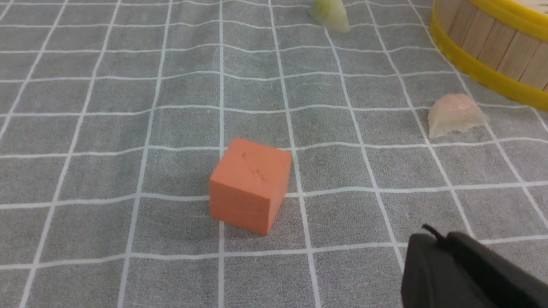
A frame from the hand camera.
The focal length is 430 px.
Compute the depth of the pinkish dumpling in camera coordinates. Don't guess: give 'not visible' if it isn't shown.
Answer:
32.1 cm
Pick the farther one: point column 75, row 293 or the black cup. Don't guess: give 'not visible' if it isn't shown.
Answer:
not visible
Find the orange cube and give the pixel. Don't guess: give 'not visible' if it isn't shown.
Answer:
column 250, row 185
